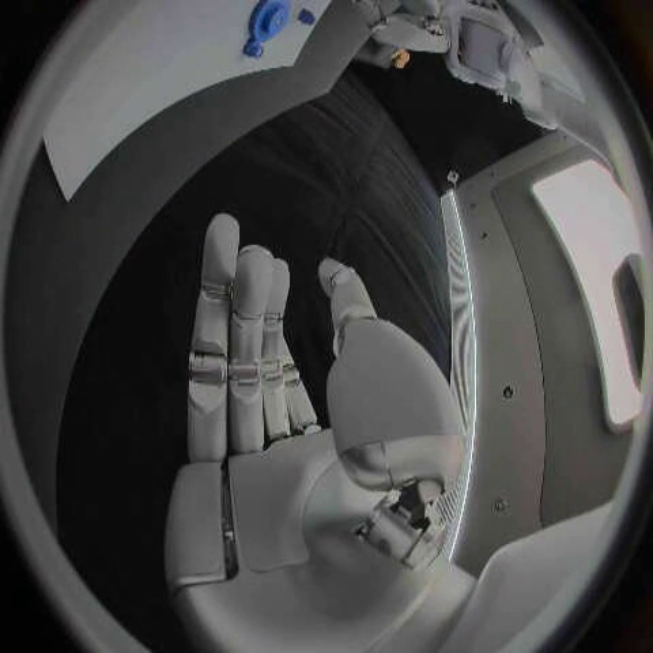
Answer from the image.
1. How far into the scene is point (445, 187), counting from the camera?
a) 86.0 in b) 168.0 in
a
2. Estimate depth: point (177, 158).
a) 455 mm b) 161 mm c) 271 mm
b
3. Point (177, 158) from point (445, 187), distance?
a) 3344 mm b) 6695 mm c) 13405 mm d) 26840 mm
a
